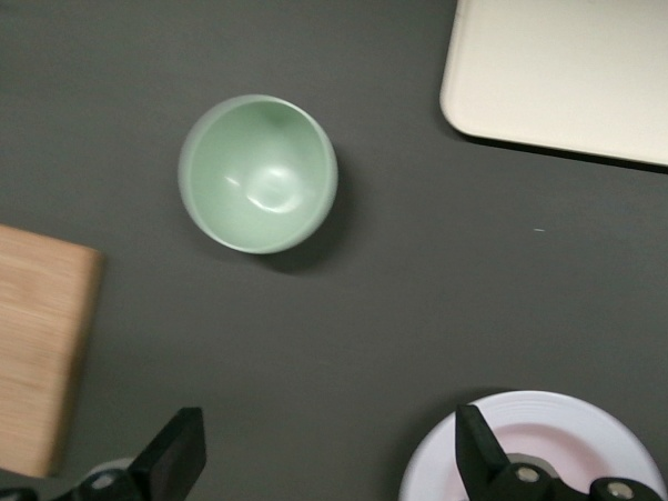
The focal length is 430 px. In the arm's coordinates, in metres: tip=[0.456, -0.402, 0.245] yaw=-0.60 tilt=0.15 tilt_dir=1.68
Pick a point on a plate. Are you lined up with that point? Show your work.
Plate: pixel (566, 428)
Spot straight below the gripper: (373, 341)
Error right in the picture: about 0.168 m
Error up in the picture: about -0.073 m
Picture right, in the arm's axes = (cos(yaw), sin(yaw)) = (cos(-0.60), sin(-0.60)) = (0.825, -0.565)
Picture up, in the arm's axes = (-sin(yaw), cos(yaw)) = (0.565, 0.825)
Move = error right * picture right + error up * picture up = 0.168 * (0.825, -0.565) + (-0.073) * (0.565, 0.825) = (0.097, -0.155) m
Target = tip + move = (0.456, -0.402) + (0.097, -0.155) = (0.553, -0.557) m
Distance to move = sqrt(0.097^2 + (-0.155)^2) = 0.183 m
Lined up (within 0.02 m)? 0.183 >= 0.02, so no
